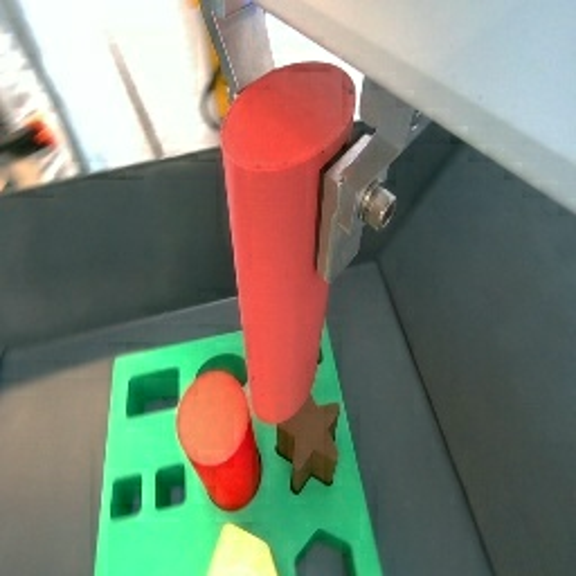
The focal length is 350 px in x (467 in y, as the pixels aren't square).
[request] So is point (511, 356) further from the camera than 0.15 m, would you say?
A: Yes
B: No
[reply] A
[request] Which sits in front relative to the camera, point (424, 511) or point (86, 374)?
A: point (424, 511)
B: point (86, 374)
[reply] A
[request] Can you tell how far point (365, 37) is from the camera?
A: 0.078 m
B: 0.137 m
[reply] A
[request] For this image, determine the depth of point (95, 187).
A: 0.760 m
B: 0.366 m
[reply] B
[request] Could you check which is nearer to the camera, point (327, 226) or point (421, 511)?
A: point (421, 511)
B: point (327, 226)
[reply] B
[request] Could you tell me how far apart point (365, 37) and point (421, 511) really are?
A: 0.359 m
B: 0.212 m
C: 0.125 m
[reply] A
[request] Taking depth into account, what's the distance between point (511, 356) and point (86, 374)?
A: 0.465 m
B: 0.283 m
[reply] A
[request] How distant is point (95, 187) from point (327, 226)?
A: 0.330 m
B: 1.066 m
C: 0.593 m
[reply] A
